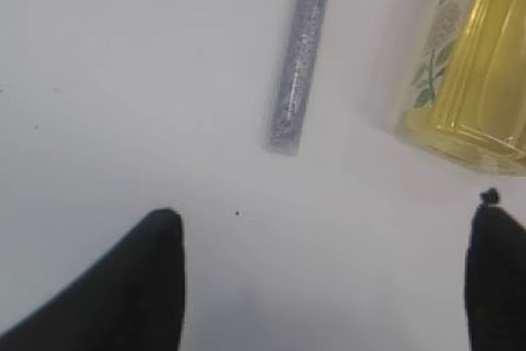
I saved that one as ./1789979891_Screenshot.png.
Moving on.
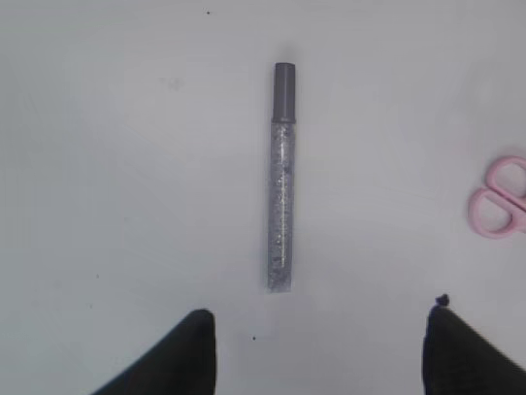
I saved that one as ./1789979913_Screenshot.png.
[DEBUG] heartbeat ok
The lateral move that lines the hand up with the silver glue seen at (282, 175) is 19 mm to the left.
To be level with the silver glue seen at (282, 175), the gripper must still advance 156 mm.
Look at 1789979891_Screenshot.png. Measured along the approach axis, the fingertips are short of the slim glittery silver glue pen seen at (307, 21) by 195 mm.
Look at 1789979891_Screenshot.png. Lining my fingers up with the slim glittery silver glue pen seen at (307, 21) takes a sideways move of 7 mm to the left.
